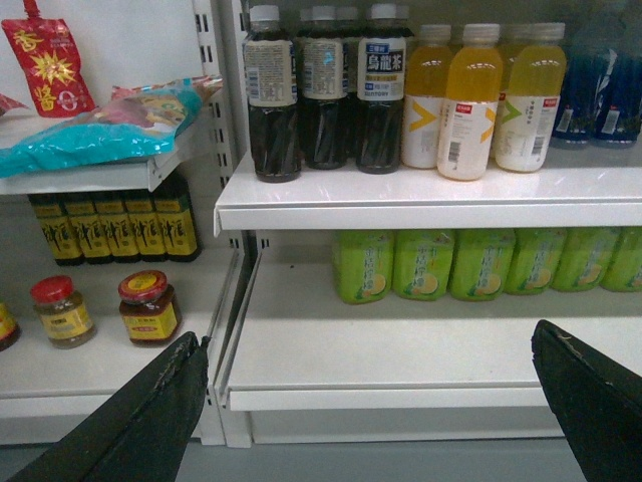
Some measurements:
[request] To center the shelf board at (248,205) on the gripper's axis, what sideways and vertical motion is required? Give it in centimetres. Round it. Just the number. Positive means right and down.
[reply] (-11, 14)
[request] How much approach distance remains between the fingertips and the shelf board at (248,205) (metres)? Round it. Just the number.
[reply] 0.39
